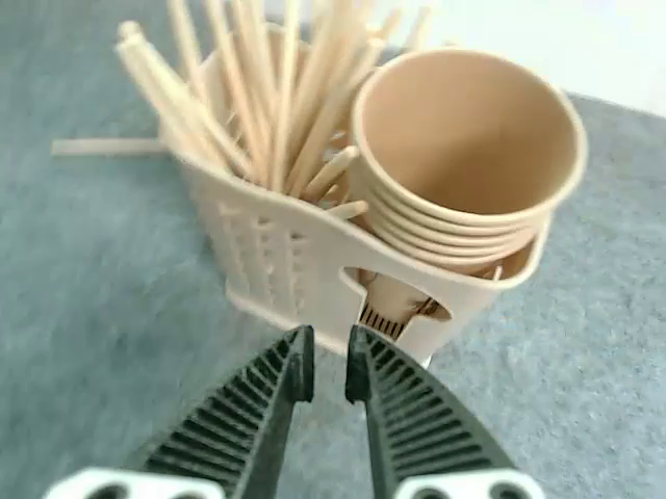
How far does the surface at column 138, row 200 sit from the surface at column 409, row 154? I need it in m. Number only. 0.230
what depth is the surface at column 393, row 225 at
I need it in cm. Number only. 15.3
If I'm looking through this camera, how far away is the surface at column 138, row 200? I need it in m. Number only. 0.348
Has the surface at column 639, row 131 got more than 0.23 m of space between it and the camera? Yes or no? Yes.
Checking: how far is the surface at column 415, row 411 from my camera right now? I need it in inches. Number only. 3.8
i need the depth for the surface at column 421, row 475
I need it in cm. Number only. 8.1
